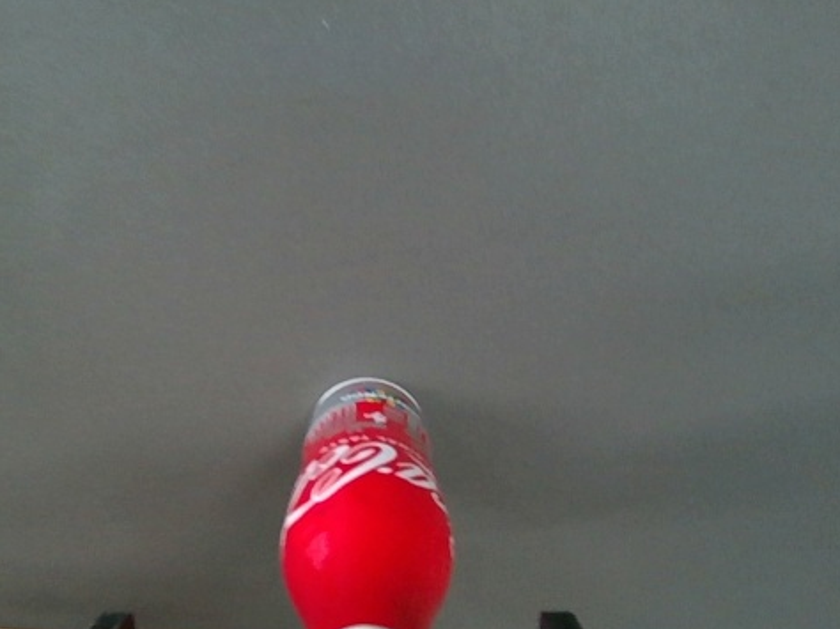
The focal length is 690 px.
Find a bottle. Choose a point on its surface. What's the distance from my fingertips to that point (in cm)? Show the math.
Where the fingertips would meet: pixel (330, 625), depth ≈ 15.5 cm
Bottle: pixel (365, 585), depth ≈ 16.0 cm
Ahead = object depth − fingertip depth = 16.0 − 15.5 = 0.5 cm
Right of the fingertips ≈ 0.8 cm
Down from the fingertips ≈ -0.8 cm
Straight-line distance = √(ahead² + right² + down²) = √(0.5² + 0.8² + (-0.8)²) = 1.2 cm
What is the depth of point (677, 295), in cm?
29.5
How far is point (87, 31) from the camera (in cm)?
26.2
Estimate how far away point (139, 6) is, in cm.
26.1
